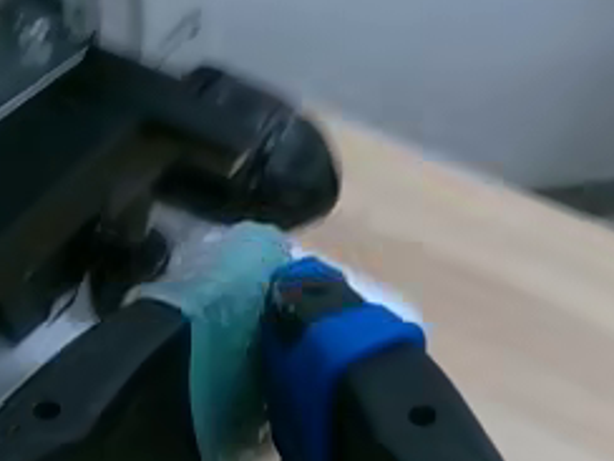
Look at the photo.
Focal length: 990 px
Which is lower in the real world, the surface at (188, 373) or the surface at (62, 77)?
surface at (62, 77)
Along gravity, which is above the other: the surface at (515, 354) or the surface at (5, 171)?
surface at (5, 171)
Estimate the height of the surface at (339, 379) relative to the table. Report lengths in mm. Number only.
276
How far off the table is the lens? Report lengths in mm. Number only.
354
